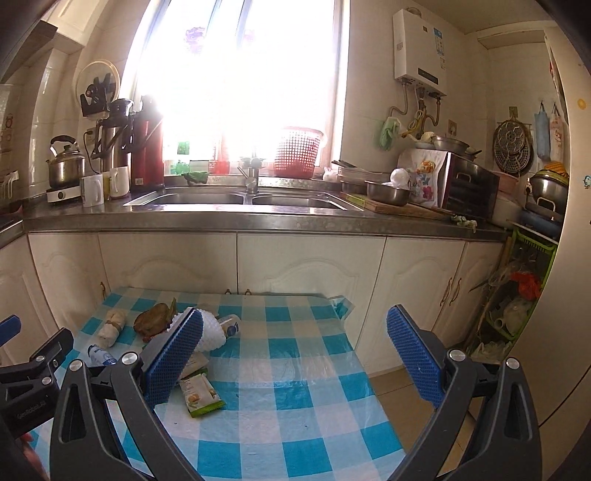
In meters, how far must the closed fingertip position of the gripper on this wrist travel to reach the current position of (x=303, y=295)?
0.503

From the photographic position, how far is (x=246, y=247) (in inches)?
21.35

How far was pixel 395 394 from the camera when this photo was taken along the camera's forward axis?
31.82 inches

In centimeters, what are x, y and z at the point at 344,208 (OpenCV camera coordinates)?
(15.4, -11.8, 71.7)

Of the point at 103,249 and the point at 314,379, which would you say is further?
the point at 103,249

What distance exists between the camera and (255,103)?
0.973 metres

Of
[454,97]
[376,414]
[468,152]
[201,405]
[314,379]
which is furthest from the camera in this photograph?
[454,97]

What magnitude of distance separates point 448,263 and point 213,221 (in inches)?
31.24

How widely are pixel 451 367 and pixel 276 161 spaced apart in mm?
1006

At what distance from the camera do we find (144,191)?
2.405 ft

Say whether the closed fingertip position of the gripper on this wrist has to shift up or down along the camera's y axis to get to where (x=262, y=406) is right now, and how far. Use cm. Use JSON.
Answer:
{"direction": "down", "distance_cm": 20.2}

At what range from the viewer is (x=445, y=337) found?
0.906m

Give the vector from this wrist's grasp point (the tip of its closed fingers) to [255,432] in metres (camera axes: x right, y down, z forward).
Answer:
(-0.057, 0.217, 0.099)

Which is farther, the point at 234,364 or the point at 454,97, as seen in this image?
the point at 454,97

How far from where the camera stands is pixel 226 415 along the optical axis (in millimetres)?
247

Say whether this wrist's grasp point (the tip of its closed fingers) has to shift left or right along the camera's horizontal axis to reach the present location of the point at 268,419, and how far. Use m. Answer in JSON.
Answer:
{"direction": "left", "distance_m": 0.042}

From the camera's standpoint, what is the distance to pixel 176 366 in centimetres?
7.6

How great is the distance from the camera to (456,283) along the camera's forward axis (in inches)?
29.95

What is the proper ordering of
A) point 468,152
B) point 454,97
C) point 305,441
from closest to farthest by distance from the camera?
1. point 305,441
2. point 468,152
3. point 454,97

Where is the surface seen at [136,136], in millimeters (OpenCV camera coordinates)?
(-633, -429, 656)

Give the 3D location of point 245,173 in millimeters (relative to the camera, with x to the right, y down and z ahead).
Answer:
(-223, -313, 948)

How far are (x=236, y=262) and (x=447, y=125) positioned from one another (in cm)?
143.6

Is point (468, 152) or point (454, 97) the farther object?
point (454, 97)

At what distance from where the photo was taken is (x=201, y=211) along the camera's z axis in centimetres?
46.9

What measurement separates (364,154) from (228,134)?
67.7 cm

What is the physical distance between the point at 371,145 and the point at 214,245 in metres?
0.910

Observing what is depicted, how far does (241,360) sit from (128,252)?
0.404 m
